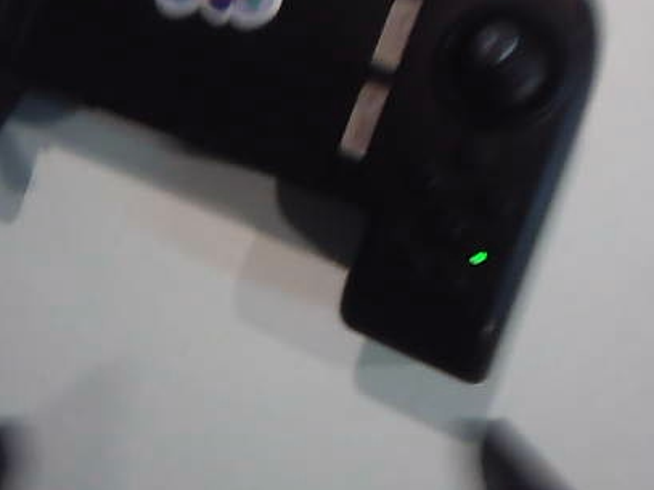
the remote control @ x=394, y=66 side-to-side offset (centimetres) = right 2.6
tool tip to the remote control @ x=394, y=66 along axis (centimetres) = 10.0
